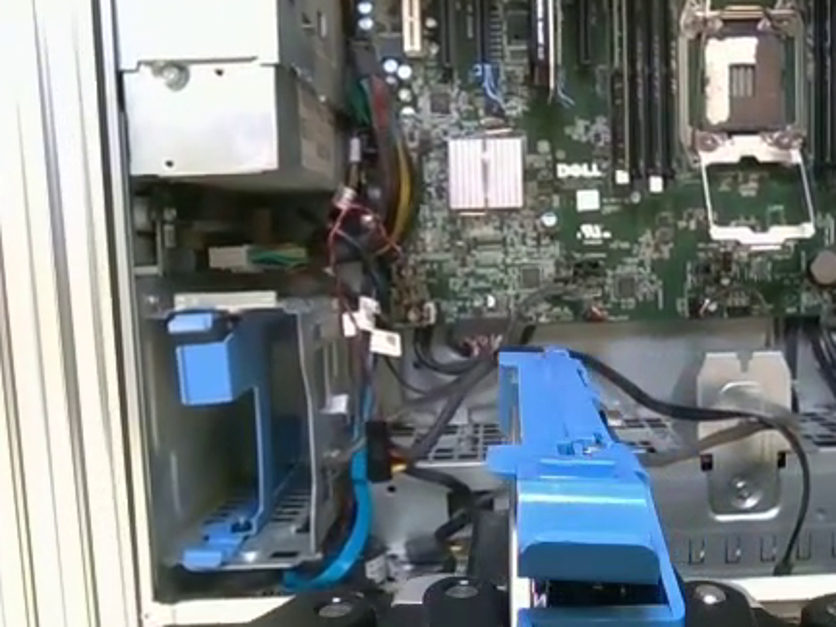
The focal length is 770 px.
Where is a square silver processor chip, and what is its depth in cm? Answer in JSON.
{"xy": [484, 163], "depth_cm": 46.7}
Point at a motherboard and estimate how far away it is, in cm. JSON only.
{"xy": [622, 35], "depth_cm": 46.5}
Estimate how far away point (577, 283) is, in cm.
48.2
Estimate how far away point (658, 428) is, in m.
0.453
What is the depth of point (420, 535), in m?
0.404
